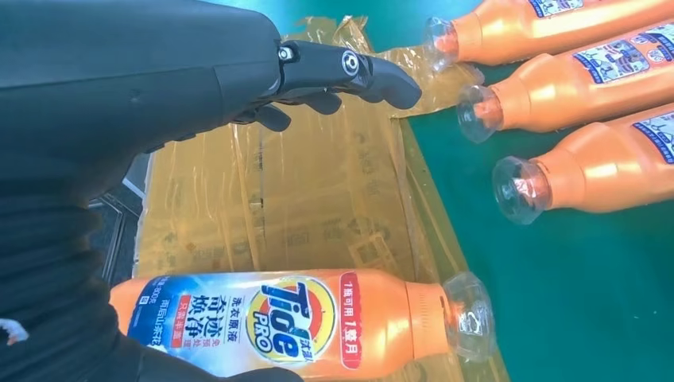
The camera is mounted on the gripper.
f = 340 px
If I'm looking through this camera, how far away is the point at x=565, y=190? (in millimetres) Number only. 291
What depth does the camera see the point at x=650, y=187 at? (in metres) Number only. 0.28
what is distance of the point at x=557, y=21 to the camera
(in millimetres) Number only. 388
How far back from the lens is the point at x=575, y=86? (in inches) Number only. 13
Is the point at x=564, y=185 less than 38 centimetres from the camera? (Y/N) Y.
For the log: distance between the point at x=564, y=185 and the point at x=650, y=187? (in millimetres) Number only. 68
